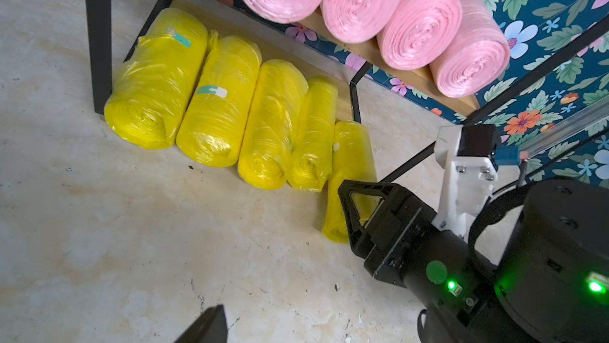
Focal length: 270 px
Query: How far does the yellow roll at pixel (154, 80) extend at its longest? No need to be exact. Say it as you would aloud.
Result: Fourteen centimetres.
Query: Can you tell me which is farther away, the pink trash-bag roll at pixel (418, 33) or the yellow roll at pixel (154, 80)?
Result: The yellow roll.
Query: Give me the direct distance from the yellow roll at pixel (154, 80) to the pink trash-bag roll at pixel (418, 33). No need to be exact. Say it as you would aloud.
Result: Twenty centimetres.
